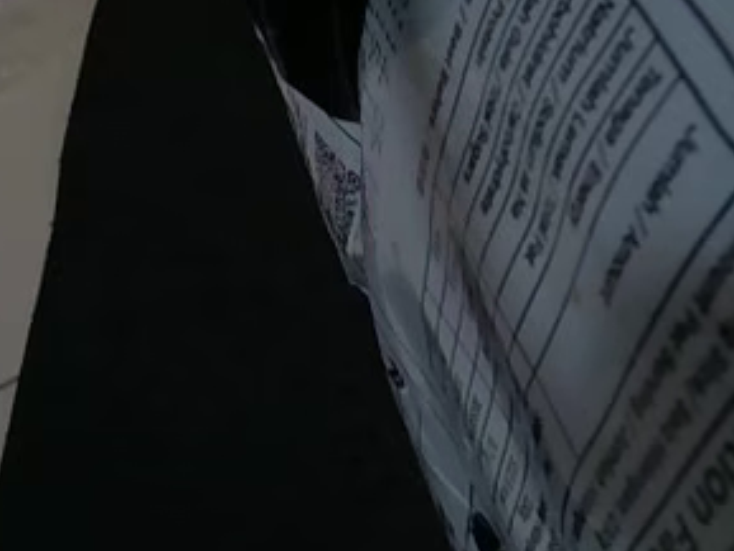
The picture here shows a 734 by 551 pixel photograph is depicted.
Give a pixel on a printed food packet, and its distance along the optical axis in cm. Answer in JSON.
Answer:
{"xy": [664, 356], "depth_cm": 7.2}

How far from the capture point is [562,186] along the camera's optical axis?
2.81 inches

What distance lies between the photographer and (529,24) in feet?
0.231

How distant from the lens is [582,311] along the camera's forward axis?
0.074 m

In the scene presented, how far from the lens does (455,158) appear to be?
8.2cm

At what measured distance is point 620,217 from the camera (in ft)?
0.227

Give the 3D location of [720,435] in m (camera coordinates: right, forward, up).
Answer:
(0.025, 0.073, -0.011)

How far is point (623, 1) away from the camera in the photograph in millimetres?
66

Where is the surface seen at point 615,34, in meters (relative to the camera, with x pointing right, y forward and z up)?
(0.016, 0.066, 0.016)

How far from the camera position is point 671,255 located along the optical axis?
0.228 ft

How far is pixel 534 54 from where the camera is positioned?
0.071 m
